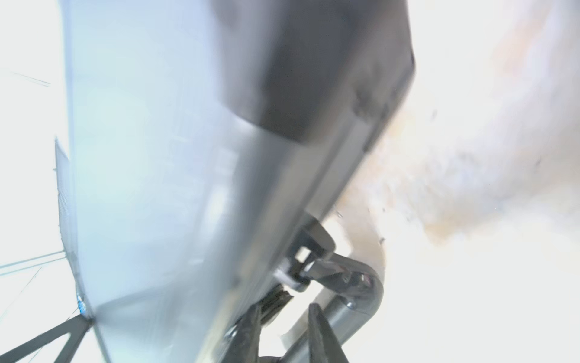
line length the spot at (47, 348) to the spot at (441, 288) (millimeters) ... 294
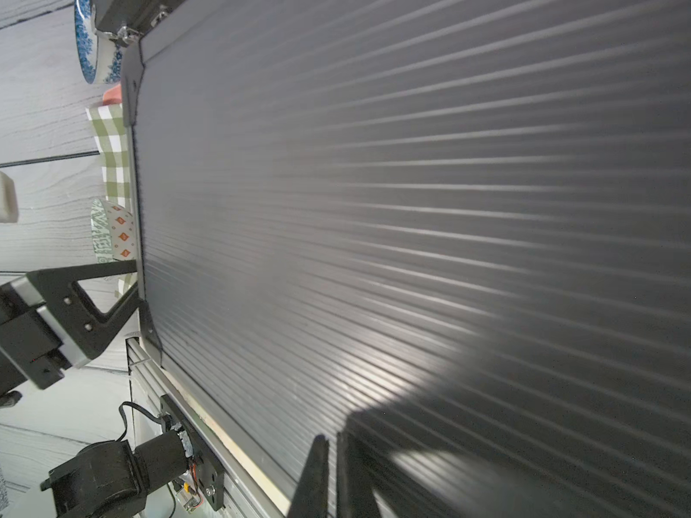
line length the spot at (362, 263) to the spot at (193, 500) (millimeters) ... 490
